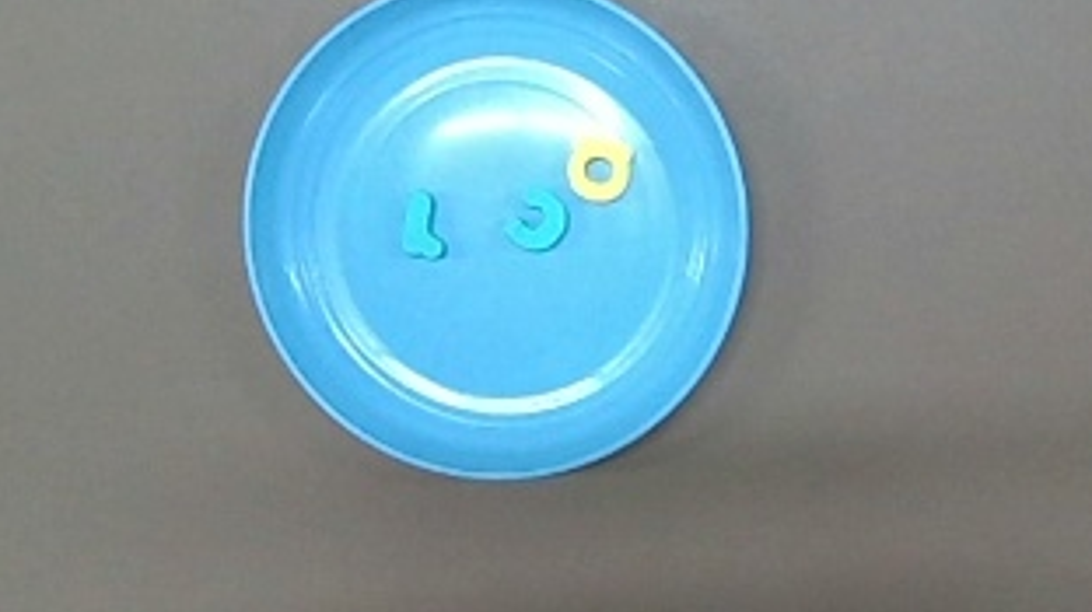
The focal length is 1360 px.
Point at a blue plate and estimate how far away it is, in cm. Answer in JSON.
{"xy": [495, 208], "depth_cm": 54.6}
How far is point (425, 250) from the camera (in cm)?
54.7
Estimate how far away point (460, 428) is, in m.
0.552
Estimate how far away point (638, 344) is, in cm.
54.8
